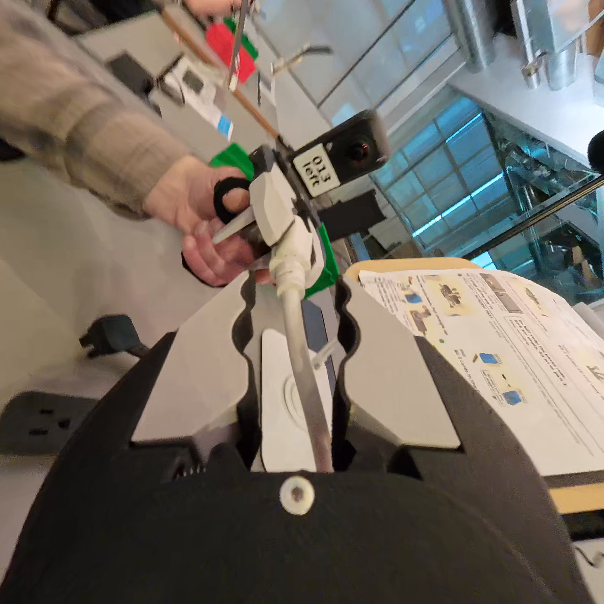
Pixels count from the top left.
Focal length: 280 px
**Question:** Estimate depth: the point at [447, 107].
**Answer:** Roughly 178.3 in

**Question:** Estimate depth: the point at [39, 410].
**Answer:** Roughly 7.5 in

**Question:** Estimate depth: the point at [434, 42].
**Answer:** Roughly 166.7 in

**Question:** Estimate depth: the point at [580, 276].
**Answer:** Roughly 155.3 in

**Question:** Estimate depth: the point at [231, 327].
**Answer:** Roughly 3.7 in

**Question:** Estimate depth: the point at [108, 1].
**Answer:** Roughly 62.5 in

